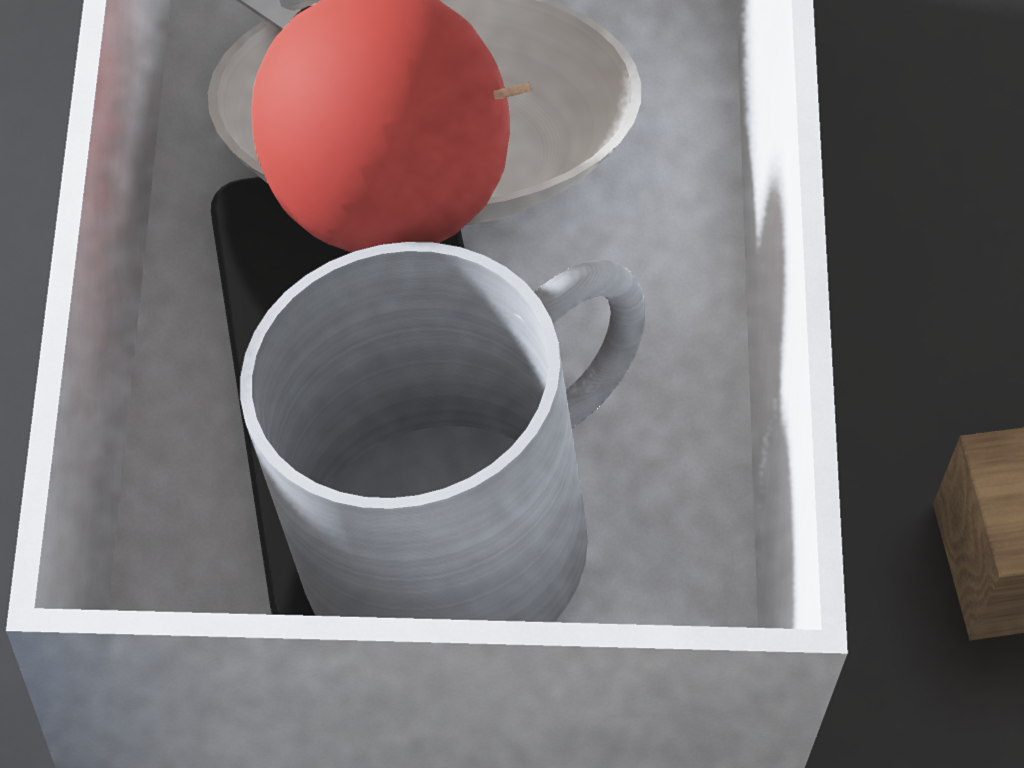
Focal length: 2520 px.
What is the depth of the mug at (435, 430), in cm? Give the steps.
Real span ≈ 8.6 cm
Edges: (247, 425), (572, 434)
Apparent span = √((572 - 247)² + (434 - 425)²) = 325 px
Distance = focal length · real span / apparent span = 2520 · 8.6 / 325 = 66.7 cm
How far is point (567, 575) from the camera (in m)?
0.698
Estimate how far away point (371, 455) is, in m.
0.739
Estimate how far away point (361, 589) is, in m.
0.666
